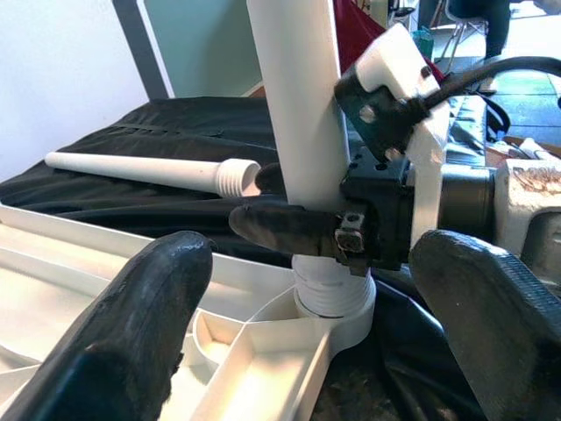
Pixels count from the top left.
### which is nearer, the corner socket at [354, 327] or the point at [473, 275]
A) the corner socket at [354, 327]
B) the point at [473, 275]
B

